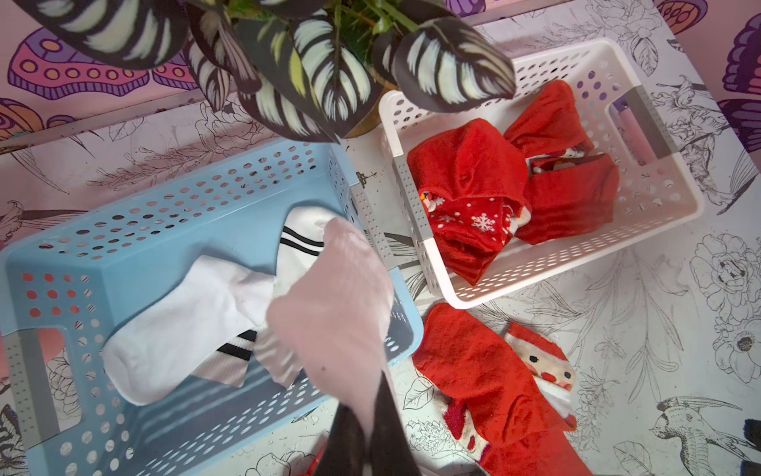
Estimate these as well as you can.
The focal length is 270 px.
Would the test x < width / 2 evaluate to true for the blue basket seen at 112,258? Yes.
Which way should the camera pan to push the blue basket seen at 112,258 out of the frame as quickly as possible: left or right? Right.
